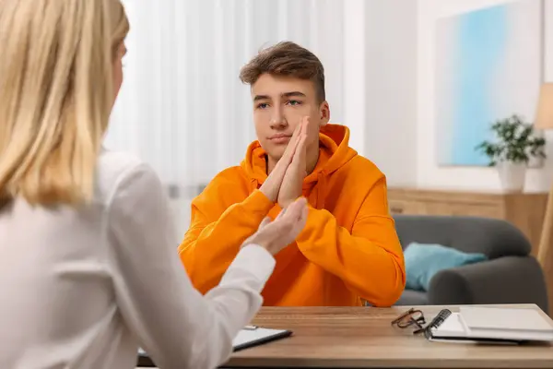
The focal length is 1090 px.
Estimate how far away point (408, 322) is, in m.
1.706
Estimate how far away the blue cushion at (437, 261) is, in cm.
324.6
